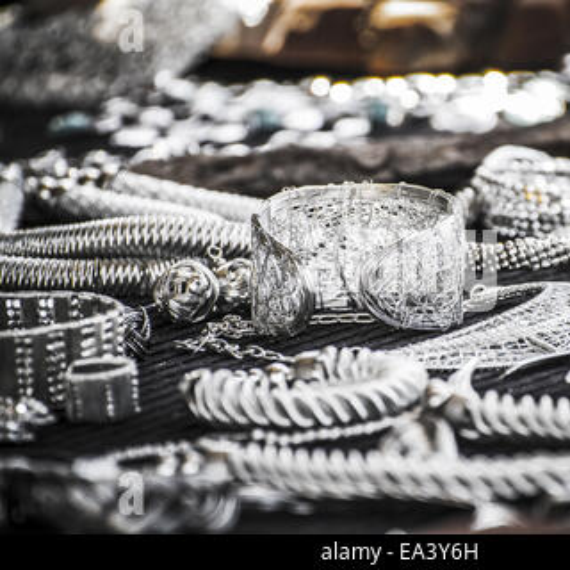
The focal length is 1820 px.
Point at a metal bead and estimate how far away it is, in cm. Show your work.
Position in the image: (187, 291)
Edge pixels: (155, 301), (218, 280)
Size in the image = sqrt((218 - 155)^2 + (301 - 280)^2) = 66 px
True size ≈ 2.0 cm
Depth = focal length * true size / size in the image = 1820 * 2.0 / 66 = 55.2 cm
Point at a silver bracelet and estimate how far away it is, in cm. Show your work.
Position in the image: (310, 394)
Edge pixels: (187, 401), (424, 387)
Size in the image = sqrt((424 - 187)^2 + (401 - 387)^2) = 237 px
True size ≈ 6.3 cm
Depth = focal length * true size / size in the image = 1820 * 6.3 / 237 = 48.4 cm
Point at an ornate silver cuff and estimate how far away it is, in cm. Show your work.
Position in the image: (358, 257)
Edge pixels: (253, 260), (465, 252)
Size in the image = sqrt((465 - 253)^2 + (260 - 252)^2) = 212 px
True size ≈ 6.4 cm
Depth = focal length * true size / size in the image = 1820 * 6.4 / 212 = 54.9 cm
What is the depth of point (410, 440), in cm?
46.2
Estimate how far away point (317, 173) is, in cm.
71.5
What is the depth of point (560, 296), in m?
0.575
